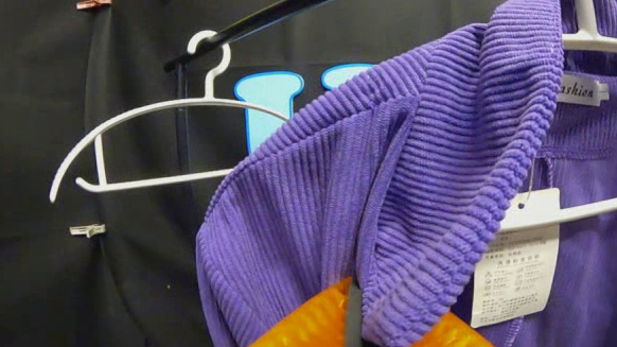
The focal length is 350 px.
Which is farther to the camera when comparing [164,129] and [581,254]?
[164,129]

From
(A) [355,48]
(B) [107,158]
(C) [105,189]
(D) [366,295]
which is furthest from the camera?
(B) [107,158]

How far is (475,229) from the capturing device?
94mm

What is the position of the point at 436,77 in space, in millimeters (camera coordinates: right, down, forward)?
(46, -39, 113)

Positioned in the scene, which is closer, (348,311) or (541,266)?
(348,311)

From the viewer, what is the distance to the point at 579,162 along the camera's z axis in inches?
5.55

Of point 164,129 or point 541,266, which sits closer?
point 541,266

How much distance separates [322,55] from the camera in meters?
0.675

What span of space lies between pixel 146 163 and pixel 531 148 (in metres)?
0.900

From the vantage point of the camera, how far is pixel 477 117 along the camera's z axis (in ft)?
0.350

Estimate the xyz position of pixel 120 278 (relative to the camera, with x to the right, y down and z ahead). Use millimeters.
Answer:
(-602, 392, 910)

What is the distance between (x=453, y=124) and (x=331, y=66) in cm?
60.2

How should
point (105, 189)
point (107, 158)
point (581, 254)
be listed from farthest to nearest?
point (107, 158) > point (105, 189) > point (581, 254)

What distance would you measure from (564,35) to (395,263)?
138mm

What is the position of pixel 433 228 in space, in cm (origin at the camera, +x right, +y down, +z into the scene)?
(4.2, 2.2, 10.9)

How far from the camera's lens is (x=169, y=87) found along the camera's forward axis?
780mm

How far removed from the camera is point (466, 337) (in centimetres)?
9.1

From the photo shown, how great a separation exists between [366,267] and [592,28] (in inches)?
6.39

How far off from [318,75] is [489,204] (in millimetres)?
625

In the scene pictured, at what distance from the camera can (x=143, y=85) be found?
79.7 cm

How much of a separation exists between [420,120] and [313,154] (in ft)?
0.138

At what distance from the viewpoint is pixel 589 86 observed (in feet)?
0.410

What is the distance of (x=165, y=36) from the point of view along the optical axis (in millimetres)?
758
